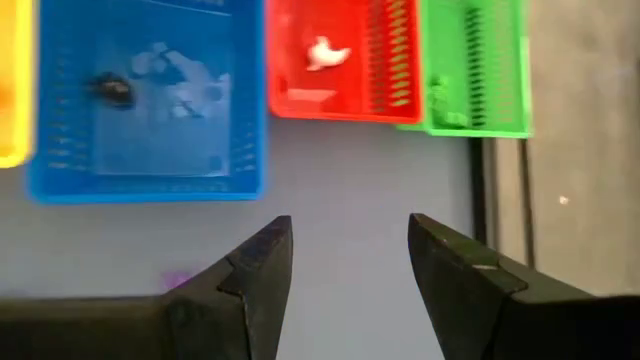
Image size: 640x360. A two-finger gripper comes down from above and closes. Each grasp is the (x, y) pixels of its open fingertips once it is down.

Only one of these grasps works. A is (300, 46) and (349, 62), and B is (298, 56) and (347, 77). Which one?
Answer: A

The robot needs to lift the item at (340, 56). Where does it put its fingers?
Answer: [[307, 39], [342, 72]]

